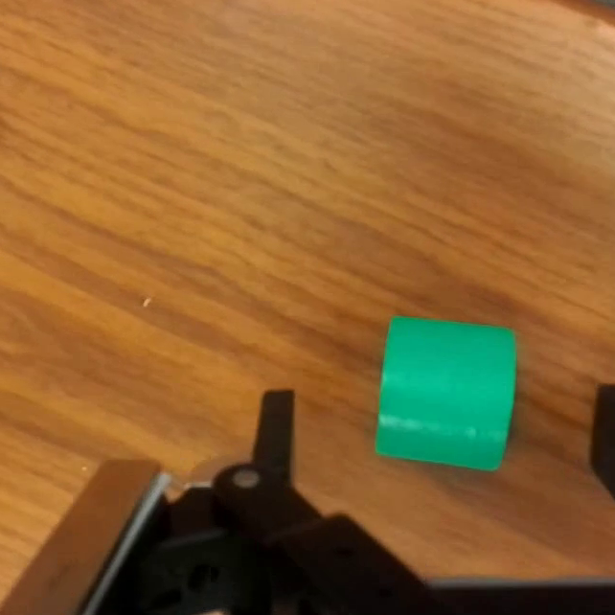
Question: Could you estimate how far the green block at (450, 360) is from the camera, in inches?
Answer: About 6.4 in

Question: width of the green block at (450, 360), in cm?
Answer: About 3.0 cm

